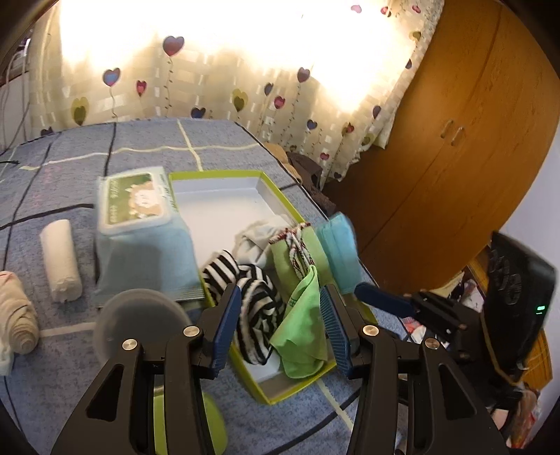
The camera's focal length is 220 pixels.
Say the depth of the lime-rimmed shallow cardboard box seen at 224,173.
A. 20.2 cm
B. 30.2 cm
B
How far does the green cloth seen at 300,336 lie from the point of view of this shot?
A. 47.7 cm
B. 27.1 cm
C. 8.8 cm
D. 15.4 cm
D
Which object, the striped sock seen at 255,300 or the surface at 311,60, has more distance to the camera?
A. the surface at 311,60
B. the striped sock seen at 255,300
A
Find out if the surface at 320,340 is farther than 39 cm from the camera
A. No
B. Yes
A
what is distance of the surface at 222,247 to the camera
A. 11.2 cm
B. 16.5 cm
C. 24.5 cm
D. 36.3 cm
C
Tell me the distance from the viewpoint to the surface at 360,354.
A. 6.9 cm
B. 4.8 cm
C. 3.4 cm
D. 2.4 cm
A
